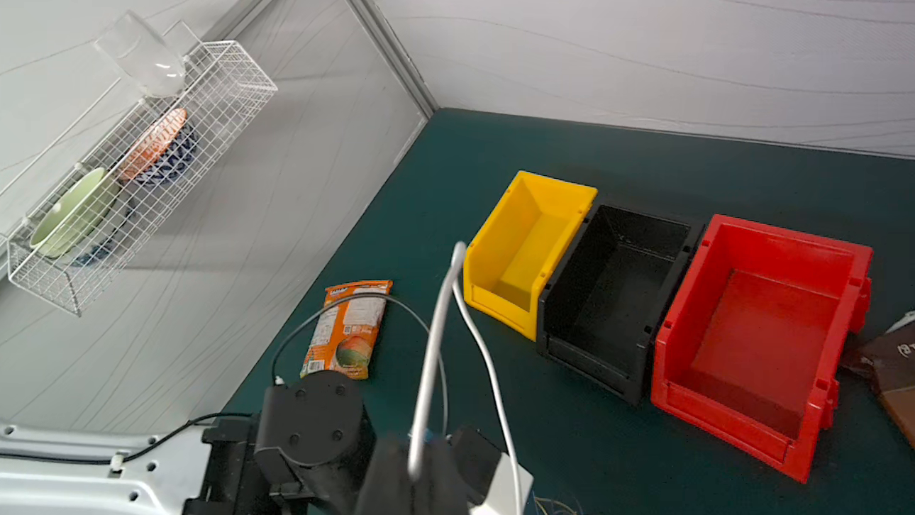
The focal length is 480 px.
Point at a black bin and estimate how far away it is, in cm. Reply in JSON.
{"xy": [607, 296], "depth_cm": 58.0}
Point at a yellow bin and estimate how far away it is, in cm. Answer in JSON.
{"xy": [517, 248], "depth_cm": 67.6}
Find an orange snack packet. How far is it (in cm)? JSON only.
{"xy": [347, 325], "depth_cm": 74.6}
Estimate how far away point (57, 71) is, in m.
0.636
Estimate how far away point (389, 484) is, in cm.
7.8
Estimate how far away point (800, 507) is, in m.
0.389
